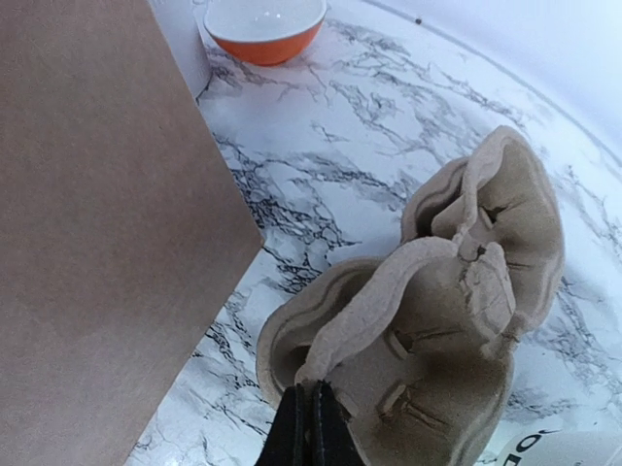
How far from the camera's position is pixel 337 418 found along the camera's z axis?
73mm

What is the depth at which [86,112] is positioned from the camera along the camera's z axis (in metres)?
0.078

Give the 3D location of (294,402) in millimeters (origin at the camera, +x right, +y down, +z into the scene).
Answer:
(-2, 46, 81)

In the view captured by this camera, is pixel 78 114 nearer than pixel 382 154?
Yes

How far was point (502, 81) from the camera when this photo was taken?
11.91 inches

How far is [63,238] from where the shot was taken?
8.6cm

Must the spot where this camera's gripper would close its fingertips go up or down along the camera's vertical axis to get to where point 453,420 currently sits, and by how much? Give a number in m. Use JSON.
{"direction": "down", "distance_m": 0.041}

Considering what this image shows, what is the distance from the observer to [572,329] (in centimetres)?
20.3

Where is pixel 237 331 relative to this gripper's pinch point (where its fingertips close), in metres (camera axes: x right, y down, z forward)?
(-0.045, 0.017, 0.124)

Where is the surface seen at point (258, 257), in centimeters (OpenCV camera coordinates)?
(-3.2, 2.0, 23.6)

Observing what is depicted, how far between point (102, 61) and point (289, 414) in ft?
0.353

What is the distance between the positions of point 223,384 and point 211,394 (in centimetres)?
1.1

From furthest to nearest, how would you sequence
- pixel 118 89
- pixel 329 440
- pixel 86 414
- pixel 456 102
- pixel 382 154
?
1. pixel 456 102
2. pixel 382 154
3. pixel 86 414
4. pixel 118 89
5. pixel 329 440

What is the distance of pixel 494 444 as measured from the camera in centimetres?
17.7

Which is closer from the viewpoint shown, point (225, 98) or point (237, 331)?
point (237, 331)

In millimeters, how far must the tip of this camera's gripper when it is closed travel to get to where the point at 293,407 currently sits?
16

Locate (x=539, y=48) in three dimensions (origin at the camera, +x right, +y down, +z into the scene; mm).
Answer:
(267, -205, 273)

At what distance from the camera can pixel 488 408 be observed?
12.9 centimetres

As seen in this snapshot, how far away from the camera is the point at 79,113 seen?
76 millimetres

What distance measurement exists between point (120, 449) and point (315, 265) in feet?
0.619

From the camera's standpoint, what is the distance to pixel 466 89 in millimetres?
296

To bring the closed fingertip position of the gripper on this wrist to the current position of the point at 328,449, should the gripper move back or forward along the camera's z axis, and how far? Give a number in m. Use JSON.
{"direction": "back", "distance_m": 0.032}

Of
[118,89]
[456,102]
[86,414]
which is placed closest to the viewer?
[118,89]

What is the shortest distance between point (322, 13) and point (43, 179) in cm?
27.9

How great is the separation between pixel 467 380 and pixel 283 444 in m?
0.123

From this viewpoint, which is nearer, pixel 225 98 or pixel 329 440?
pixel 329 440
